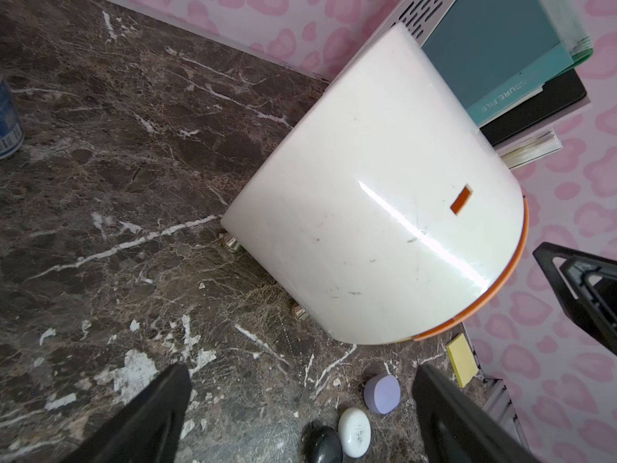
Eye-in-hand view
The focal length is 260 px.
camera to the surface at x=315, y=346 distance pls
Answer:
Somewhere near 35.7 cm.
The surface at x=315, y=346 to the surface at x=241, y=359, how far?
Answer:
~10.7 cm
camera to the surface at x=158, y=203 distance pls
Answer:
It's about 29.2 cm away.
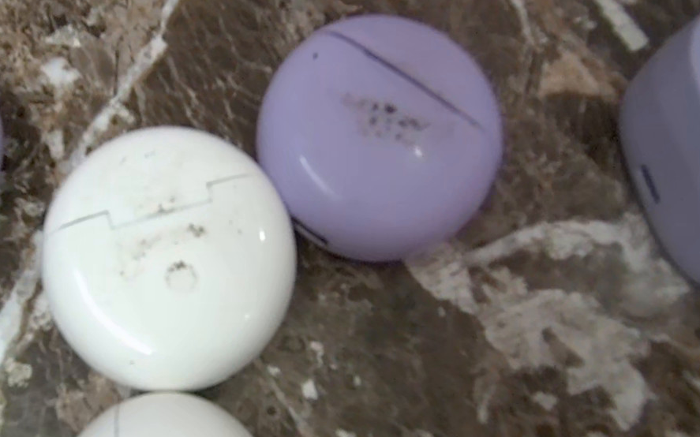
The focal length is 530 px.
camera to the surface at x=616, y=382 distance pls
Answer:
Somewhere near 13.0 cm.
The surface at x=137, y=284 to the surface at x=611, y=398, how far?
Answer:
~10.1 cm
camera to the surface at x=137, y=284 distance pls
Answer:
It's about 8.6 cm away.
